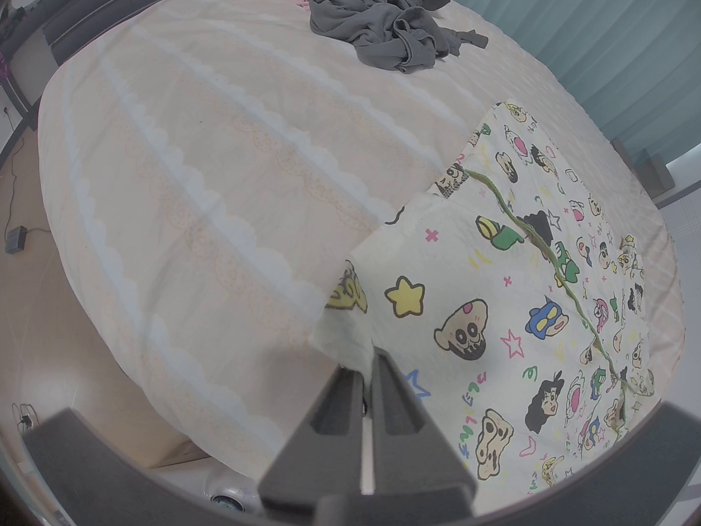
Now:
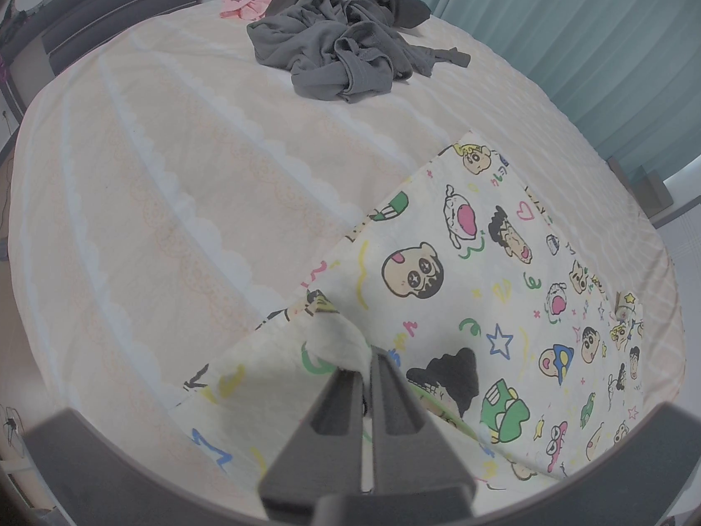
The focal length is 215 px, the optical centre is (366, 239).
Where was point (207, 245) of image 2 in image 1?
[325, 167]
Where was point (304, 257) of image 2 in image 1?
[404, 179]
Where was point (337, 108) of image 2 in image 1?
[398, 76]
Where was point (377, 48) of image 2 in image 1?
[424, 29]
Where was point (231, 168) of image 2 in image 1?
[331, 113]
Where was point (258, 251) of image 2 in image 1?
[370, 173]
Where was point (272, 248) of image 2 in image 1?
[379, 171]
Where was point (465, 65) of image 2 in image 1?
[484, 46]
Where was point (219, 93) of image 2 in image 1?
[295, 55]
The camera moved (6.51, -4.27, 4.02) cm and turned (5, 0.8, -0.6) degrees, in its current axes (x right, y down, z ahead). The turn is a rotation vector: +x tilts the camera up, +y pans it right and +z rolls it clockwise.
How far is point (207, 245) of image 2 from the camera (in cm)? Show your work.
In image 1: (325, 167)
Lens distortion: too large to triangulate
Depth ~ 11.2 cm
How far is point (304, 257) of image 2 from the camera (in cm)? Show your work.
In image 1: (404, 179)
Lens distortion: small
Without the rotation = (404, 179) rotated by (-5, -0.8, 0.6) degrees = (401, 199)
Disparity in x = 401 - 304 = 97 px
Pixels from centre = 401 - 366 = 35 px
Depth = (focal length * move right - pixels from centre * move ahead) / disparity = (215 * 6.51 - 35 * 4.02) / 97 = (1399.65 - 140.7) / 97 = 1258.95 / 97 = 13.0 cm
